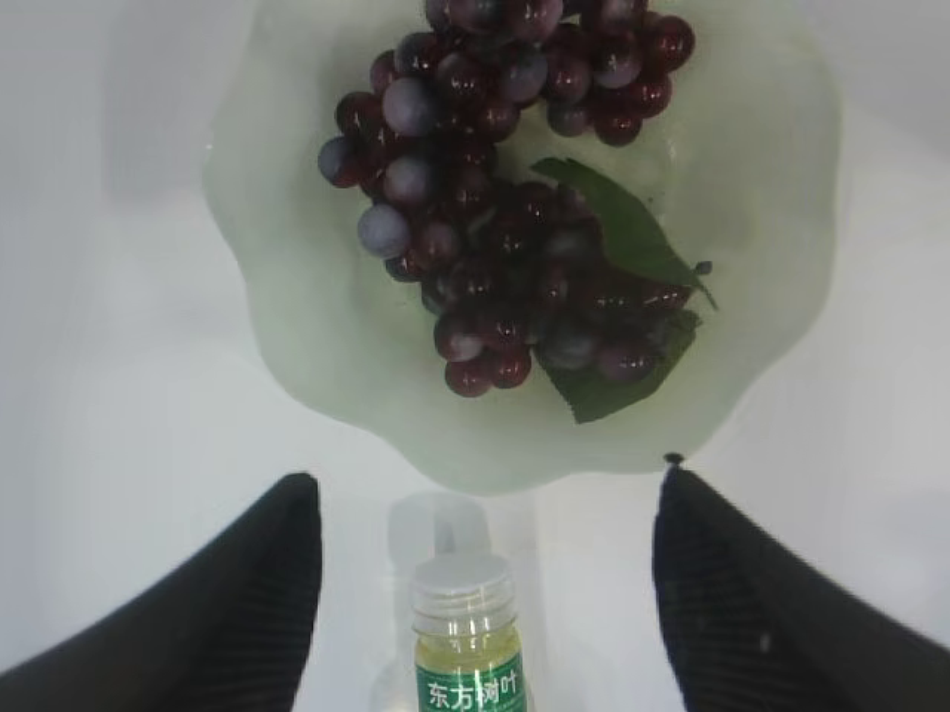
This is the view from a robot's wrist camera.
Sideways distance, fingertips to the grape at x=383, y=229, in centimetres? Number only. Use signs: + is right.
-3.3
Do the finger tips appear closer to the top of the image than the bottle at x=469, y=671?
yes
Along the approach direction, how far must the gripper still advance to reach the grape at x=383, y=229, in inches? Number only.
5.3
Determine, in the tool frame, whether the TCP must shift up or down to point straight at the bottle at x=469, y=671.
down
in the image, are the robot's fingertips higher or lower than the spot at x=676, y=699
higher
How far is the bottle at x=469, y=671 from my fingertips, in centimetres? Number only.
16.5
